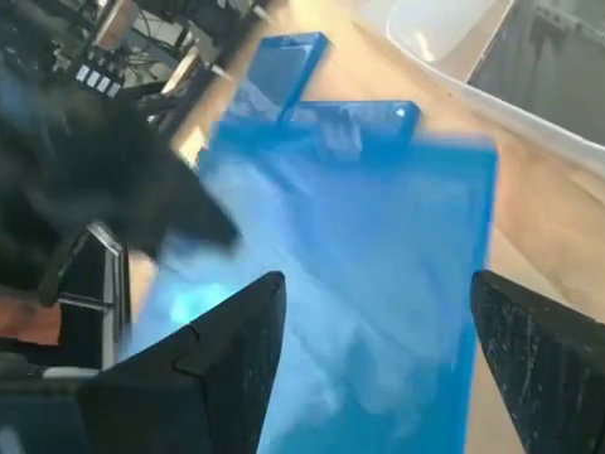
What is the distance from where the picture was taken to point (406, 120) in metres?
0.31

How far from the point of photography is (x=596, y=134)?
0.688 ft

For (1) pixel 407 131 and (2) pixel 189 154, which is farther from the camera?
(2) pixel 189 154

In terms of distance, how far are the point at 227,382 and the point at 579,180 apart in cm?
22.0

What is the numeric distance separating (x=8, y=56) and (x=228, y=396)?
0.16 metres

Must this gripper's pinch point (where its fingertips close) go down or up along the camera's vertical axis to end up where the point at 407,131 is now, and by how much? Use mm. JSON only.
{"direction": "up", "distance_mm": 91}

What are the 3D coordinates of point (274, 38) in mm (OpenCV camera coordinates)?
(-35, -239, 521)

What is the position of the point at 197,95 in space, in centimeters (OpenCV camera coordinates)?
(-16.7, -21.1, 67.0)

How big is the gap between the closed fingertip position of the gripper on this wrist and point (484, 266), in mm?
150

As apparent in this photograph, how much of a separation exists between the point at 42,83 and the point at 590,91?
0.27 m

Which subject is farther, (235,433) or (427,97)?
(427,97)

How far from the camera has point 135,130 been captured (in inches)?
7.23

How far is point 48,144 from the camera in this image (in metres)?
0.17

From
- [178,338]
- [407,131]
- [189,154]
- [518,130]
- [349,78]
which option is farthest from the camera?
[189,154]

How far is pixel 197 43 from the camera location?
666 mm

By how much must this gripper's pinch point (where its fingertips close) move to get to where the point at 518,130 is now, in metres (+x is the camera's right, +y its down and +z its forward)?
(0.117, -0.079, 0.139)

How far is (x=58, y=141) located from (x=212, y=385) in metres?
0.15

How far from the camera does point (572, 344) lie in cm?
6.4

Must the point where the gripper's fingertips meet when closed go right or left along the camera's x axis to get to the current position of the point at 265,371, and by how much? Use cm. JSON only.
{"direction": "left", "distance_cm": 2.8}

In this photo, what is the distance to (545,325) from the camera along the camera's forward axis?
0.07 m

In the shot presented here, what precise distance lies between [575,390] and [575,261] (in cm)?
16.3

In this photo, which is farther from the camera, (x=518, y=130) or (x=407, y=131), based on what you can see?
(x=407, y=131)

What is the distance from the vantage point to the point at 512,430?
190mm

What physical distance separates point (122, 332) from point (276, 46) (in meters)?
0.43

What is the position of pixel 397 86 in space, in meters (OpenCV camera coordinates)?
(0.082, -0.120, 0.342)

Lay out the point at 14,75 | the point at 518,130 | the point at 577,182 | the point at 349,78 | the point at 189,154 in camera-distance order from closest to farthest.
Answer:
the point at 14,75
the point at 577,182
the point at 518,130
the point at 349,78
the point at 189,154

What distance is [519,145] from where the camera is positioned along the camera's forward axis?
9.48 inches
